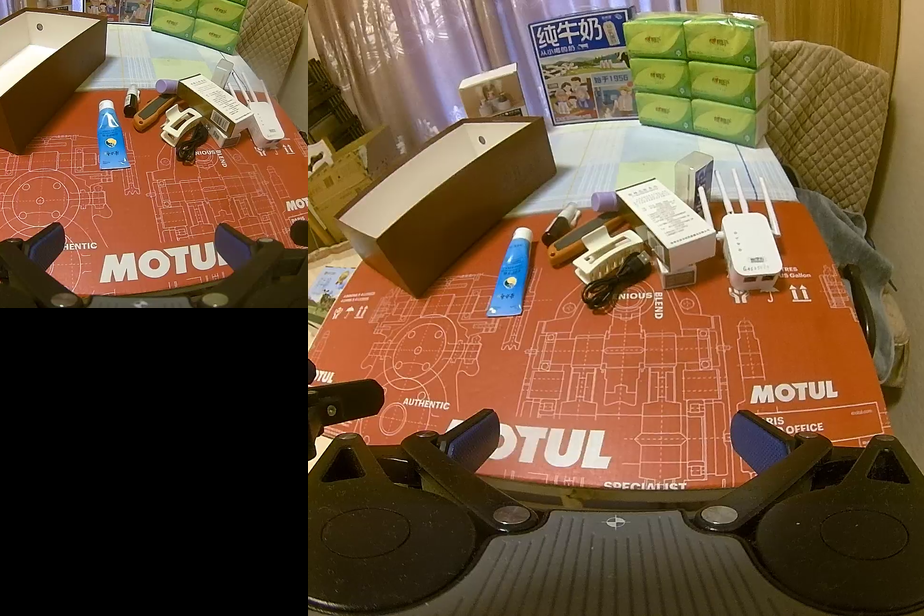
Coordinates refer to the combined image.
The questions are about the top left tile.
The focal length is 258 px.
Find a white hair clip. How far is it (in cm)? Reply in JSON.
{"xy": [178, 122], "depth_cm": 45.0}
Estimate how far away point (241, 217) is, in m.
0.355
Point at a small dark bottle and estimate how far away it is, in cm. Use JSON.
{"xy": [131, 101], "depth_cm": 46.6}
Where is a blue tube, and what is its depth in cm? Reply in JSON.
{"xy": [111, 131], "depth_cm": 42.4}
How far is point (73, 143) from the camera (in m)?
0.417
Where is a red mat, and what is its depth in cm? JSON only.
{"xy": [147, 200], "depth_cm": 36.2}
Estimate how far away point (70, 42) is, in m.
0.411
